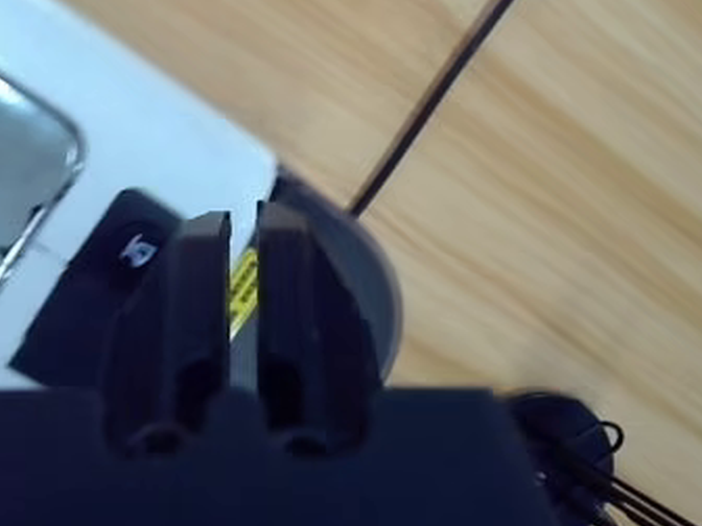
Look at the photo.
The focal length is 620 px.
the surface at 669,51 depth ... 0.43 meters
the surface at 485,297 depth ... 0.41 meters
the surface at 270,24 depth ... 0.34 meters
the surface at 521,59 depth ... 0.40 meters
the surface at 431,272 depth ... 0.39 meters
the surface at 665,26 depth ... 0.42 meters
